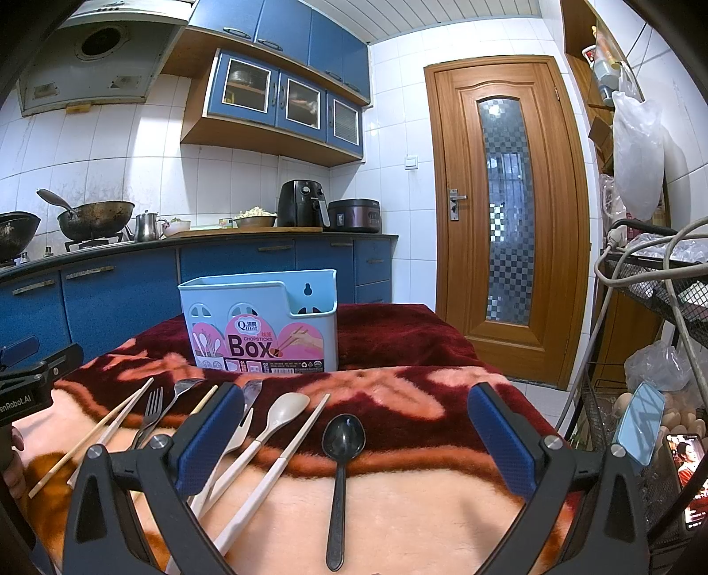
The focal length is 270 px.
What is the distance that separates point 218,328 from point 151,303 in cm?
53.3

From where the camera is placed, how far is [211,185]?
1143 mm

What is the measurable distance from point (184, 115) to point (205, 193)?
1.495 ft

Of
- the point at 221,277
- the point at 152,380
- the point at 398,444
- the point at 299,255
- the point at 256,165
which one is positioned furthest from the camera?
the point at 256,165

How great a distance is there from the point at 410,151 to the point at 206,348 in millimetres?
1592

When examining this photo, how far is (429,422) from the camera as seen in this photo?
195 mm

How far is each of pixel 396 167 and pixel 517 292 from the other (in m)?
1.018

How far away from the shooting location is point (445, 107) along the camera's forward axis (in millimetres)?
1217

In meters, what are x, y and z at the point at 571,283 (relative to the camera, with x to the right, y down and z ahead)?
(1.092, -0.119, 1.049)

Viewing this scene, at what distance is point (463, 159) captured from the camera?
125.8 cm

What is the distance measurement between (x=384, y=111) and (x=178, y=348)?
5.903ft

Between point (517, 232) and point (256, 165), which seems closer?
point (517, 232)

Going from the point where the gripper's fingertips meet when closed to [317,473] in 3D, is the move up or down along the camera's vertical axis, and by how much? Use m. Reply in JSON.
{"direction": "down", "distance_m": 0.067}

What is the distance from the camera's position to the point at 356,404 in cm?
22.9

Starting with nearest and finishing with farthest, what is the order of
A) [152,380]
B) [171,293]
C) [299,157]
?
[152,380] → [171,293] → [299,157]

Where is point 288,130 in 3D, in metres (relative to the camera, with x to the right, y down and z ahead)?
(-0.326, -0.871, 1.102)

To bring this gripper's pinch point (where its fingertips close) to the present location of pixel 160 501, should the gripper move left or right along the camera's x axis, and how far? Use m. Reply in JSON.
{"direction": "left", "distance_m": 0.046}

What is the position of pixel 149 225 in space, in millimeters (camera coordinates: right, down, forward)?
(-853, -341, 853)

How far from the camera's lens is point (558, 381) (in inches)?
45.40

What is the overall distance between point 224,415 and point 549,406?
146.5cm

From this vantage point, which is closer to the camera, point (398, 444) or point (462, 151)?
point (398, 444)

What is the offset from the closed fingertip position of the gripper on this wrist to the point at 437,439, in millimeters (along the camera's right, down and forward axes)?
(59, 60, 45)

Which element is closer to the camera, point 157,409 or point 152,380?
point 157,409

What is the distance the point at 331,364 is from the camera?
0.995 ft

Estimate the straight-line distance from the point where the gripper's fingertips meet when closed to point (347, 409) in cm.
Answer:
10.5

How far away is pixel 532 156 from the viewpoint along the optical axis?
1.026m

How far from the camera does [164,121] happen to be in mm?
831
